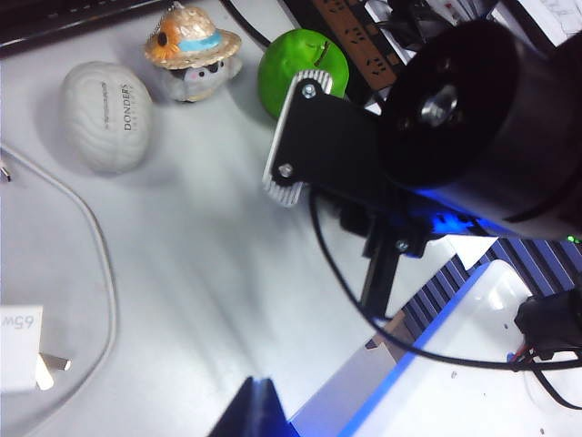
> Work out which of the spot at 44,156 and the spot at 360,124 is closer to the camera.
The spot at 360,124
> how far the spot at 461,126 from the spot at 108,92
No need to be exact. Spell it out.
Nine inches
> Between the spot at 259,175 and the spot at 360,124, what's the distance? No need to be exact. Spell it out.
Six inches
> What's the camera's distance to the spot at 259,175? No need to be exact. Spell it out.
Fourteen inches
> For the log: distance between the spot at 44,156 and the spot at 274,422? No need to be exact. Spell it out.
Eleven inches
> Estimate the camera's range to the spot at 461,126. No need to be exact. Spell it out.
Five inches
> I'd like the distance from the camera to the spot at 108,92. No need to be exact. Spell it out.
Ten inches
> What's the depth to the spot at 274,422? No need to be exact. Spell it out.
Three inches
